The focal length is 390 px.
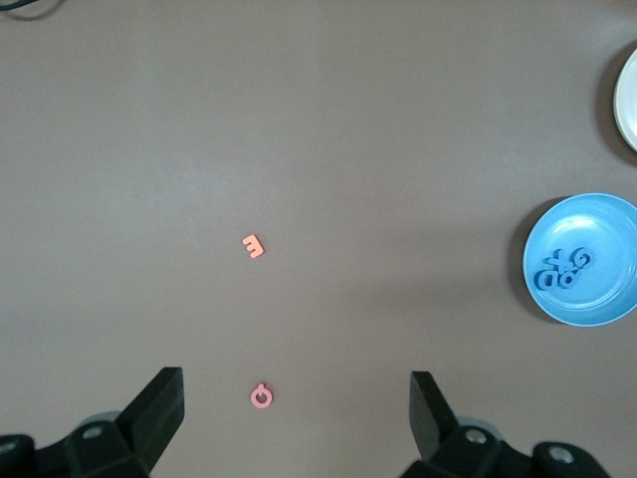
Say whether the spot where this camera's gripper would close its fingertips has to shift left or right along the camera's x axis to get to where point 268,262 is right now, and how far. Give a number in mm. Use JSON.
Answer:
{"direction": "left", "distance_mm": 72}

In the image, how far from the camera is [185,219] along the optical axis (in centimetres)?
58.8

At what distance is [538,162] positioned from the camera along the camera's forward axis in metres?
0.581

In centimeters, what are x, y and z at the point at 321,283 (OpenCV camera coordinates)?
(0.0, 6.2, 59.5)

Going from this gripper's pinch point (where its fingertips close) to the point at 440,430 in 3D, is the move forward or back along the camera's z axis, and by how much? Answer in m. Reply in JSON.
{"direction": "back", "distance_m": 0.050}

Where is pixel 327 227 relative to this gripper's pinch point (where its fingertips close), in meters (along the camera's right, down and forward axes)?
(0.020, -0.086, 0.424)

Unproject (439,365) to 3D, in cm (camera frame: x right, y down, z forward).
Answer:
(18.5, 19.3, 60.5)

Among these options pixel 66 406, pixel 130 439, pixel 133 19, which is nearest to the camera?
pixel 130 439

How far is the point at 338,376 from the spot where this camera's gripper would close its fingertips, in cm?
46.8

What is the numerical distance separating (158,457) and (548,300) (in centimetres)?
61.1

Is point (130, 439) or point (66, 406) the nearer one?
point (130, 439)

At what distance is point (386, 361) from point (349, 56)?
0.469 metres

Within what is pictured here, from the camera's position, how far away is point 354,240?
59.0cm

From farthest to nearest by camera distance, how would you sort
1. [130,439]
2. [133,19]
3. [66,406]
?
[66,406] → [133,19] → [130,439]

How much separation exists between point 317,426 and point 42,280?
19.25 inches

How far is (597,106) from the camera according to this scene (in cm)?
57.4

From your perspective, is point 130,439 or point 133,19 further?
point 133,19

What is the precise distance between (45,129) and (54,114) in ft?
0.091

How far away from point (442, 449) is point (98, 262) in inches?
24.44

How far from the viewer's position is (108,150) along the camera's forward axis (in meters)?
0.581

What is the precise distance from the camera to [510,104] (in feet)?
1.885

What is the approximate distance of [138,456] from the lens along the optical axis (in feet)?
0.386

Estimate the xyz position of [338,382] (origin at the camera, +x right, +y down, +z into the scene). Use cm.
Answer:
(2.7, 22.0, 60.8)

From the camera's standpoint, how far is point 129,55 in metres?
0.570

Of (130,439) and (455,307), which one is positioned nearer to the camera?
(130,439)

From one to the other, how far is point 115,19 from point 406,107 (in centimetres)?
45.1

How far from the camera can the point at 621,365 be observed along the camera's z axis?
60.5cm
